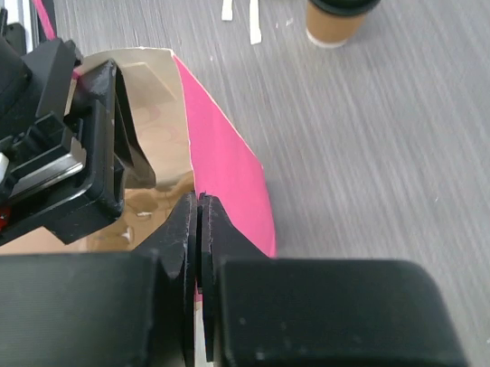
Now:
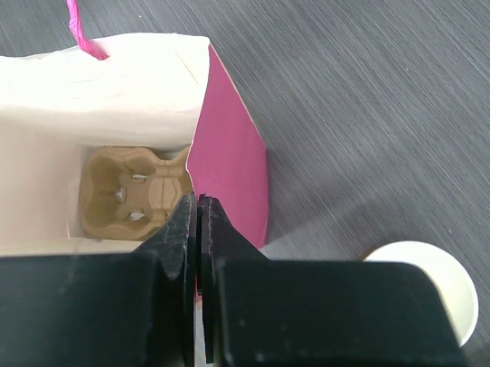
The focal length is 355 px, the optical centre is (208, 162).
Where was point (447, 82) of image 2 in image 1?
[467, 225]
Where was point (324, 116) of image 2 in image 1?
[350, 215]
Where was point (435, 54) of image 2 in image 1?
[465, 196]
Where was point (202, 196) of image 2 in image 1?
on the gripper
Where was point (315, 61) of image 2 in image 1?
[357, 162]
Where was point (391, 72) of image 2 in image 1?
[422, 198]
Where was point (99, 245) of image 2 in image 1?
hidden
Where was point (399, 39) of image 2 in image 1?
[437, 170]
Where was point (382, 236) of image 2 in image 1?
hidden
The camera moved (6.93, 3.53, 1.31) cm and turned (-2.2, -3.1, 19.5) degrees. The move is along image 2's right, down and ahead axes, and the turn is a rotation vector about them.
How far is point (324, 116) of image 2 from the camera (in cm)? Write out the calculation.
Same point in image 1: (350, 215)
Lens distortion: small
With the camera's turn undone = (350, 215) rotated by (2.2, 3.1, -19.5) degrees = (380, 148)
Disparity in x = 380 − 324 = 56 px
Pixels from centre = 380 − 208 = 172 px
Depth = (focal length × move right − pixels from centre × move ahead) / disparity = (355 × 6.93 − 172 × 1.31) / 56 = (2460.15 − 225.32) / 56 = 2234.83 / 56 = 39.9 cm
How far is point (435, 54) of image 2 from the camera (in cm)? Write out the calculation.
Same point in image 1: (465, 196)
Lens distortion: small
With the camera's turn undone = (465, 196) rotated by (2.2, 3.1, -19.5) degrees = (490, 89)
Disparity in x = 490 − 435 = 55 px
Pixels from centre = 490 − 208 = 282 px
Depth = (focal length × move right − pixels from centre × move ahead) / disparity = (355 × 6.93 − 282 × 1.31) / 55 = (2460.15 − 369.42) / 55 = 2090.73 / 55 = 38.0 cm
